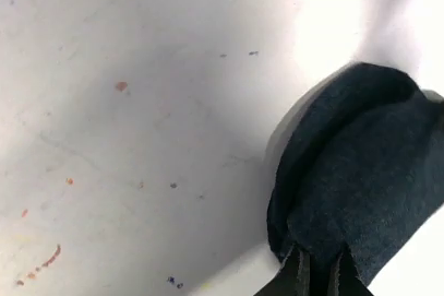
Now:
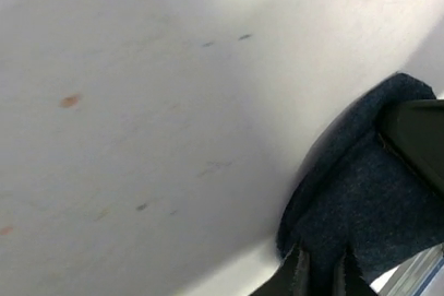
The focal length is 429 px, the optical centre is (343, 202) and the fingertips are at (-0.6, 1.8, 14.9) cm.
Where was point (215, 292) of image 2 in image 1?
[243, 291]
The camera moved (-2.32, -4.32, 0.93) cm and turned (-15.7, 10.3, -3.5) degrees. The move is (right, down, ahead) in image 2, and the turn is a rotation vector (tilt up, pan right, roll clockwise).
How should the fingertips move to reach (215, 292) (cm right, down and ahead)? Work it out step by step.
Same point in image 1: (243, 291)
Lens distortion: small
Without the rotation = (243, 291) rotated by (15.7, -10.3, 3.5) degrees = (157, 165)
Shift in y = 165 - 292 = -127 px
Pixels from centre = 165 - 202 = -37 px
Depth = (focal length · move down - pixels from centre · move ahead) / shift = (429 · (-4.32) - (-37) · 0.93) / (-127) = (-1853.28 - (-34.41)) / (-127) = -1818.87 / (-127) = 14.3 cm
Right of the camera = (x - centre x) · depth / focal length = (215 - 343) · 14.3 / 429 = -4.3 cm
Down from the camera = (y - centre y) · depth / focal length = (292 - 202) · 14.3 / 429 = 3.0 cm
From the fingertips = (right, down, depth) - fingertips = (-4.3, 3.0, 14.3) - (-0.6, 1.8, 14.9) = (-3.7, 1.2, -0.6) cm
Is that point where the fingertips would close? maybe
